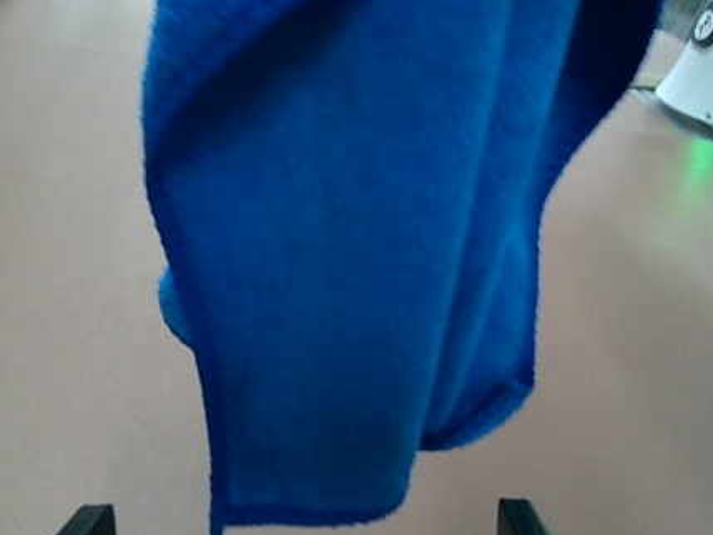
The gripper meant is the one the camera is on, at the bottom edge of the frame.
[request] Tell me the sideways offset of the towel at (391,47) relative to the end effector. Answer in centimeters. Roughly is fine.
[reply] Right by 2 cm
[request] Need the vertical delta between the gripper's pointing axis and the towel in end-effector coordinates.
A: up by 11 cm
B: down by 11 cm
[reply] A: up by 11 cm
